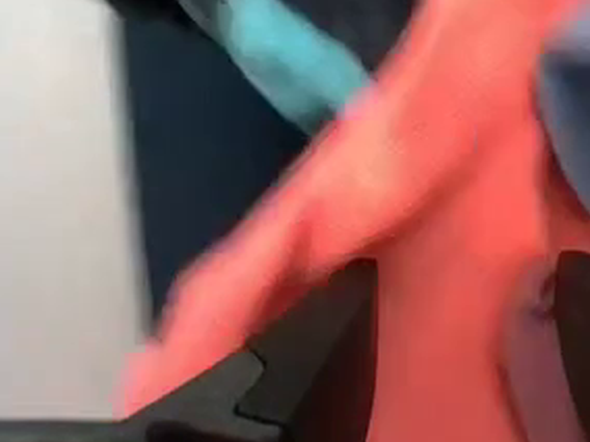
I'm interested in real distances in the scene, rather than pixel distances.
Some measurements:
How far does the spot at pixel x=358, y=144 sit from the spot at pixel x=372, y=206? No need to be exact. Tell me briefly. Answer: Straight line: 1 centimeter.
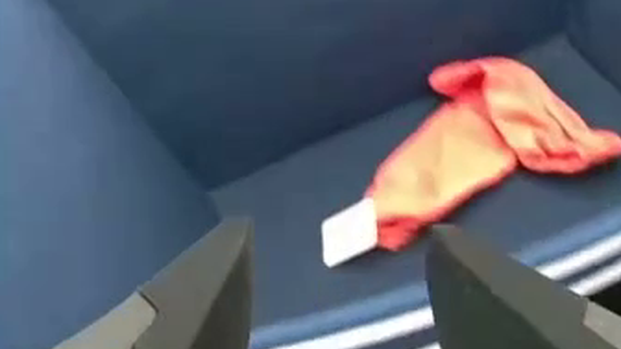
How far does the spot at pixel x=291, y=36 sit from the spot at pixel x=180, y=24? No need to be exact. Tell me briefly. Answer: Straight line: 8 centimeters.
